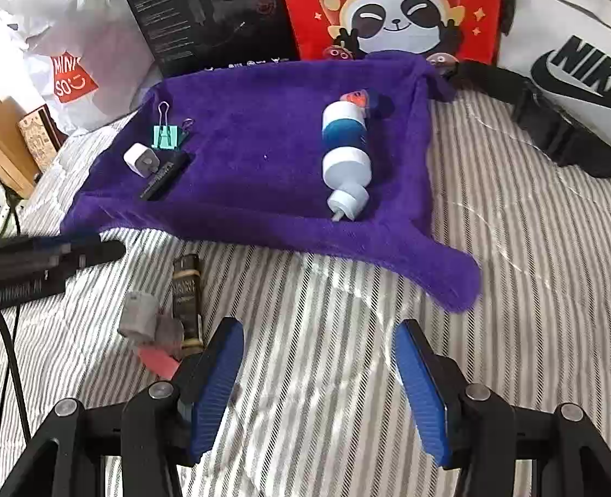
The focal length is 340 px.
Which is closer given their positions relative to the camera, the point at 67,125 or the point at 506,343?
the point at 506,343

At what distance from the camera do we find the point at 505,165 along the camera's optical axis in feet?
0.81

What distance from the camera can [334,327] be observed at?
209mm

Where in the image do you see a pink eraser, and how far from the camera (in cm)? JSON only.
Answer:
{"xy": [160, 361], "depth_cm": 21.1}

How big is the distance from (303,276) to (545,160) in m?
0.24

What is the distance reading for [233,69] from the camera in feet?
1.15

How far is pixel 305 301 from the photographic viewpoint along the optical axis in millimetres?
223

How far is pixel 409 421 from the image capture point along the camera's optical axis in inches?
6.62

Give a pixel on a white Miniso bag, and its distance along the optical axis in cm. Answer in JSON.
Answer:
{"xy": [78, 49], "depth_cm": 29.6}

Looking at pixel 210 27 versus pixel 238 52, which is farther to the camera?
pixel 238 52

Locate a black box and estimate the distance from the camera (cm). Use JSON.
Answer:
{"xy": [209, 11], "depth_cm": 32.0}

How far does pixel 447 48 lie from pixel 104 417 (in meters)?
0.40

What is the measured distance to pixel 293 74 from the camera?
330 millimetres

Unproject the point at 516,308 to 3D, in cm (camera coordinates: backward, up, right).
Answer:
(-18.5, -4.0, 13.7)

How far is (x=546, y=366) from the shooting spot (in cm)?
16.0

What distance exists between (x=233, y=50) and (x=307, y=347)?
0.36 metres

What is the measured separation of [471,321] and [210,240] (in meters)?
0.20

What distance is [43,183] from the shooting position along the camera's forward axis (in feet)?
1.36

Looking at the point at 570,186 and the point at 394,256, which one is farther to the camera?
the point at 570,186

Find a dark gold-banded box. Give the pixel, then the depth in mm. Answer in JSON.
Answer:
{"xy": [187, 301], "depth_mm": 232}

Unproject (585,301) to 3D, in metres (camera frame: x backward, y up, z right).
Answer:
(-0.171, -0.039, 0.194)

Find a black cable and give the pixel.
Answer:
(1, 334)
